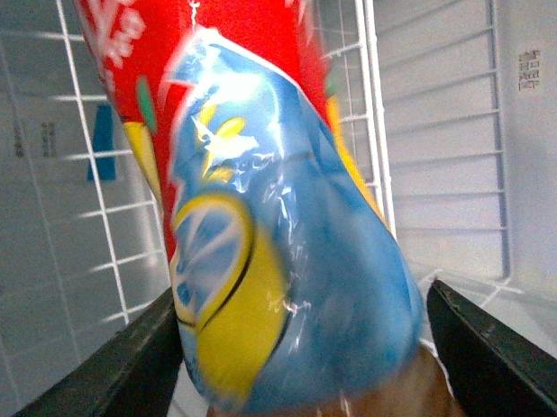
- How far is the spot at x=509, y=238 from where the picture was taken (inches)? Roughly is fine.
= 14
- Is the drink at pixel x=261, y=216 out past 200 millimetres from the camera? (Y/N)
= N.
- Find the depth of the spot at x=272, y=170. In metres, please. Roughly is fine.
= 0.07
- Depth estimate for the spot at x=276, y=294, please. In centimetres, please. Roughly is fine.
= 7
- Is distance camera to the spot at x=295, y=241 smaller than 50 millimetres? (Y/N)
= N.
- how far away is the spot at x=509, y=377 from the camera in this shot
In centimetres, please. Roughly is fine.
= 7
